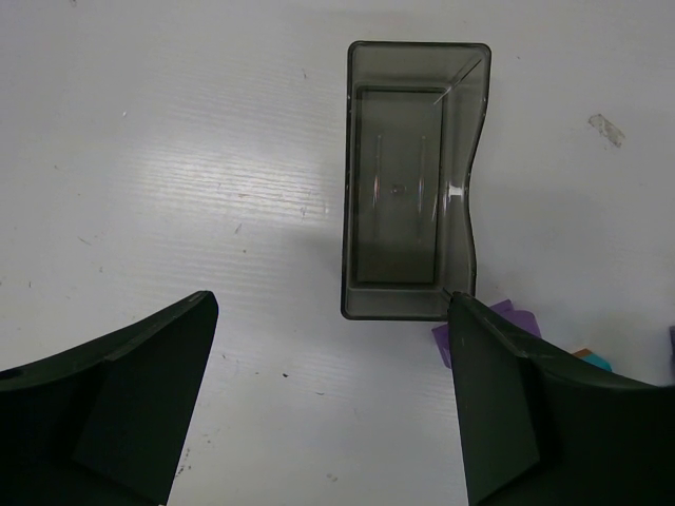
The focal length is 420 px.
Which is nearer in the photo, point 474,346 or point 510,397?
point 510,397

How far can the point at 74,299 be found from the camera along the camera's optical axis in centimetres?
31.6

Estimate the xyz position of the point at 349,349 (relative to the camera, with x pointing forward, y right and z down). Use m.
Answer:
(0.319, 0.009, 0.071)

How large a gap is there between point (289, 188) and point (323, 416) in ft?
0.590

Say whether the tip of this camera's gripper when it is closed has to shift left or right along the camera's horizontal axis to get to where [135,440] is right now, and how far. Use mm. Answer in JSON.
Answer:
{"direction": "left", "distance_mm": 38}

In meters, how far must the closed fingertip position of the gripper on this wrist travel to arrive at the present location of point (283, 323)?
0.174

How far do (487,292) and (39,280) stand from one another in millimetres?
342

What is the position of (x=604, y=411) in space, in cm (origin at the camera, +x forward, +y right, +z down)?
(6.0, 3.9, 2.3)

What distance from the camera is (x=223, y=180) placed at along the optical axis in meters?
0.303

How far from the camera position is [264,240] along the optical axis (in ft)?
1.011

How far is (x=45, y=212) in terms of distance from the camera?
0.307m

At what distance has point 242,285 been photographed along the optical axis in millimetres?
313

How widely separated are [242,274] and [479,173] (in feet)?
0.624

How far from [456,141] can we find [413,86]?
0.160 feet

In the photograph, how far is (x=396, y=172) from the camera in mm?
301

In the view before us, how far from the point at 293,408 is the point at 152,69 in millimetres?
273

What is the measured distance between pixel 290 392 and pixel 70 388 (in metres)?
0.270

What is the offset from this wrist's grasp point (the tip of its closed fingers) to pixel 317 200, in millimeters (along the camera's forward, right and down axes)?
(155, -8, -58)

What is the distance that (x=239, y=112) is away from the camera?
0.296m

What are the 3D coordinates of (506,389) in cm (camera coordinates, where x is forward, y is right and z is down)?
(9.4, 3.9, 3.0)

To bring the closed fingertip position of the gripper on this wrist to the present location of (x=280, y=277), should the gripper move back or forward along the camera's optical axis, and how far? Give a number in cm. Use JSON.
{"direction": "forward", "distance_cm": 16.2}

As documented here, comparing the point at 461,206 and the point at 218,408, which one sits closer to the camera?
the point at 461,206

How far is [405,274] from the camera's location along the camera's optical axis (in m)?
0.311

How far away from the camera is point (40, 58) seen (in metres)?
0.292

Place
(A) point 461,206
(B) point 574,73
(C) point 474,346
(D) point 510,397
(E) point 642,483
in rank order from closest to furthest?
(E) point 642,483
(D) point 510,397
(C) point 474,346
(A) point 461,206
(B) point 574,73

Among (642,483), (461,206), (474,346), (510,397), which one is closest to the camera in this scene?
(642,483)

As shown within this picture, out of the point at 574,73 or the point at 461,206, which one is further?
the point at 574,73
